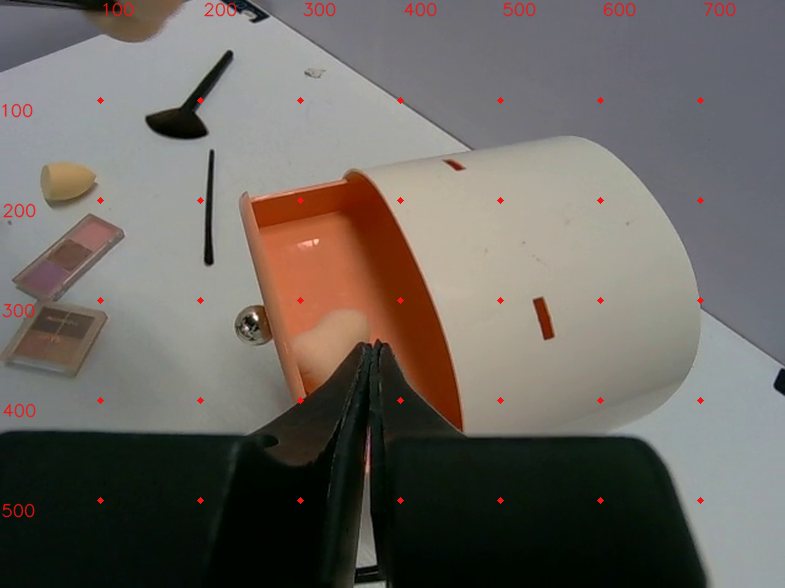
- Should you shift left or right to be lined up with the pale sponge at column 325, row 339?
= left
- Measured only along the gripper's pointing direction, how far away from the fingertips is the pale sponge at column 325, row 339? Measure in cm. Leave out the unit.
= 6.1
